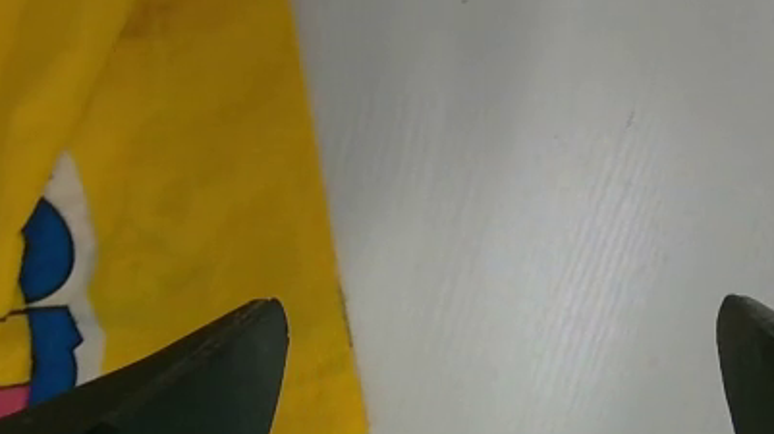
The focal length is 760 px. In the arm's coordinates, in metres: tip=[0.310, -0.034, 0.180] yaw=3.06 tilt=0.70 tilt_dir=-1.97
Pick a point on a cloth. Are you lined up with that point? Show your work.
Cloth: at (91, 157)
Where the gripper would land, going straight down: (401, 184)
Gap right in the image ≈ -0.114 m
Gap up in the image ≈ 0.015 m
Image right, in the arm's axes = (cos(yaw), sin(yaw)) = (cos(3.06), sin(3.06)) = (-0.997, 0.082)
Image up, in the arm's axes = (-sin(yaw), cos(yaw)) = (-0.082, -0.997)
Move = gap right × image right + gap up × image up = -0.114 × (-0.997, 0.082) + 0.015 × (-0.082, -0.997) = (0.112, -0.024) m
Target = tip + move = (0.310, -0.034) + (0.112, -0.024) = (0.422, -0.058) m
Distance to move = √(0.112² + (-0.024)²) = 0.115 m
Lined up (within 0.02 m)? 0.115 ≥ 0.02, so no
